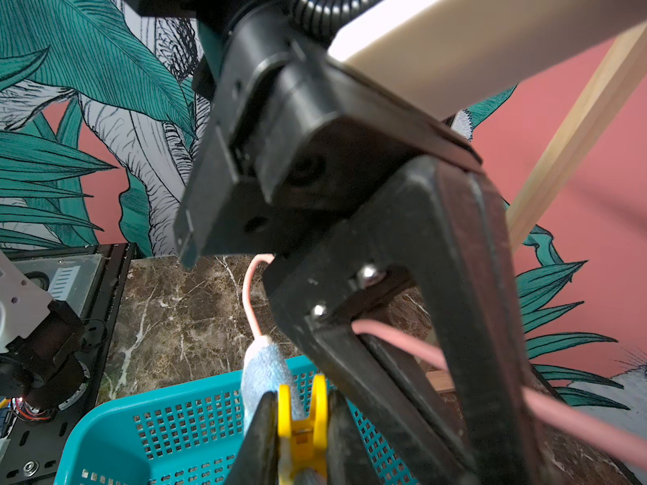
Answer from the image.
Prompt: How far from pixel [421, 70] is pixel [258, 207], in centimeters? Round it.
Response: 5 centimeters.

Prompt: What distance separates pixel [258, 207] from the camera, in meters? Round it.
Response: 0.06 meters.

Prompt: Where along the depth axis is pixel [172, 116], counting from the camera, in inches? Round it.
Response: 19 inches.

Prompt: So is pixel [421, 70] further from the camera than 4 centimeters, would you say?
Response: Yep.

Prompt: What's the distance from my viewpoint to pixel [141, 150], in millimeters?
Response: 485 millimeters.

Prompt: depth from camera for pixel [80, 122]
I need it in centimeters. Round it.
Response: 43 centimeters.

